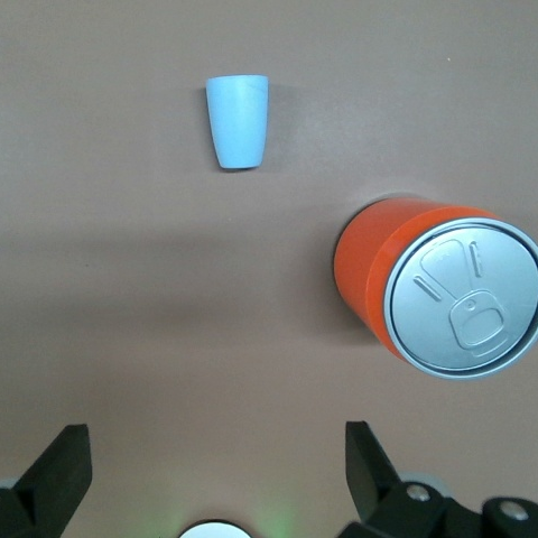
larger in reality the small light-blue tapered plastic cup at column 238, row 98 or the can at column 444, row 280: the can
the small light-blue tapered plastic cup at column 238, row 98 width: 69mm
breadth of the can at column 444, row 280: 164mm
